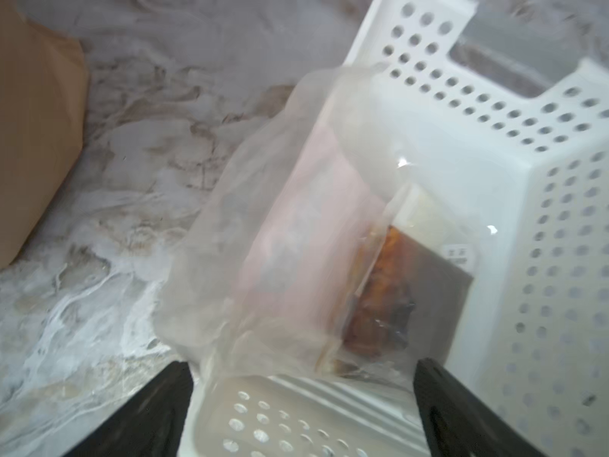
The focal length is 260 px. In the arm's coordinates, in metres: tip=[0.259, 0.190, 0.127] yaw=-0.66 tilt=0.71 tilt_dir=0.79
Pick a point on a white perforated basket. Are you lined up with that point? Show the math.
White perforated basket: at (576, 238)
Spot straight below the gripper: (291, 331)
Gap right in the picture ≈ 0.207 m
Gap up in the picture ≈ 0.064 m
Picture right, in the arm's axes = (cos(yaw), sin(yaw)) = (cos(-0.66), sin(-0.66)) = (0.790, -0.613)
Picture up, in the arm's axes = (-sin(yaw), cos(yaw)) = (0.613, 0.790)
Move = gap right × picture right + gap up × picture up = 0.207 × (0.790, -0.613) + 0.064 × (0.613, 0.790) = (0.203, -0.076) m
Goal = tip + move = (0.259, 0.190) + (0.203, -0.076) = (0.462, 0.114) m
Distance to move = √(0.203² + (-0.076)²) = 0.217 m
Lined up (within 0.02 m)? 0.217 ≥ 0.02, so no
